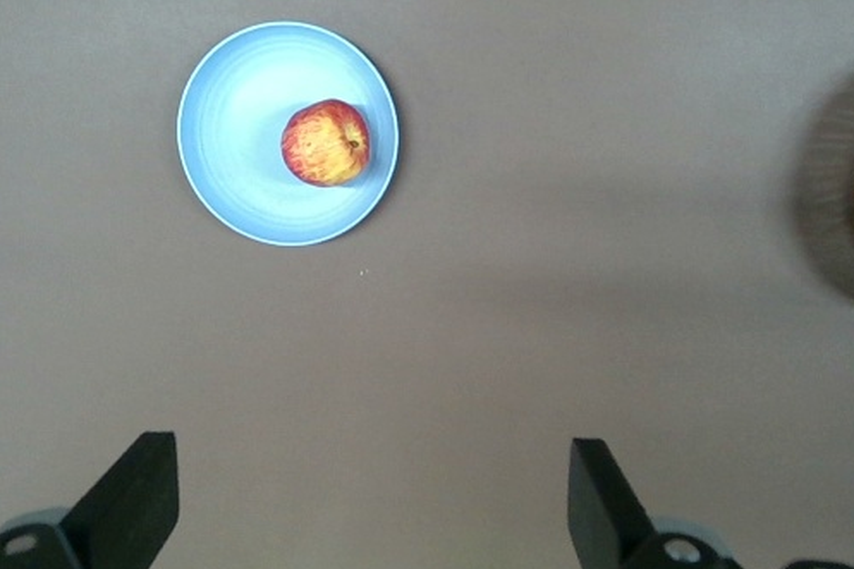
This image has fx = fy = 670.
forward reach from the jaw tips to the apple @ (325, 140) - 39.2cm.
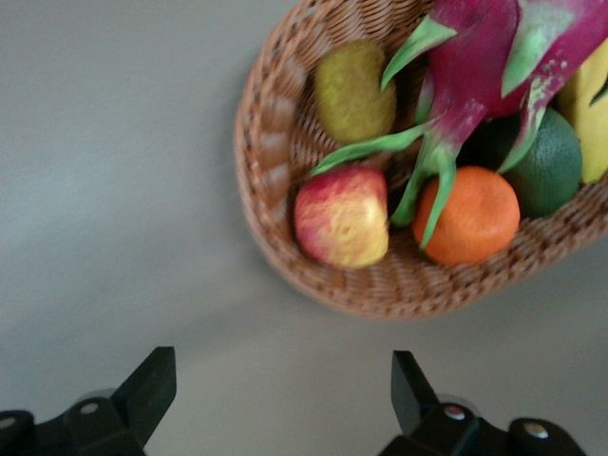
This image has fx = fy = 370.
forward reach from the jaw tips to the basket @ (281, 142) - 11.6cm.
